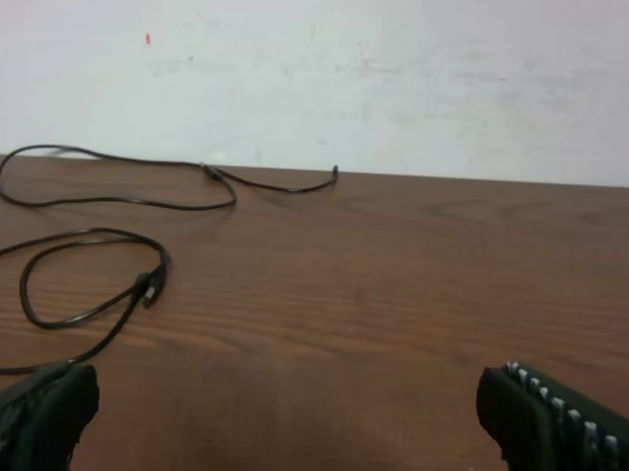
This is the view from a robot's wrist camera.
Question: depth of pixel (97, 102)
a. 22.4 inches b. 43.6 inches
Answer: a

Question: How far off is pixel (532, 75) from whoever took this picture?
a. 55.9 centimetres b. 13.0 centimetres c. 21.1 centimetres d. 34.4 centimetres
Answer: a

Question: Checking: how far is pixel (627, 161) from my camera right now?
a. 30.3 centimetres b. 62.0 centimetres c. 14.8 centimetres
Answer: b

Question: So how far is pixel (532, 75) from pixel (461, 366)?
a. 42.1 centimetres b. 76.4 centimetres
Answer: a

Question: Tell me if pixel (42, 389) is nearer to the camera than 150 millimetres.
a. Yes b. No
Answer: a

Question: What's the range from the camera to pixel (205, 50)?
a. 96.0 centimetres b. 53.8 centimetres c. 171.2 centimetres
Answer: b

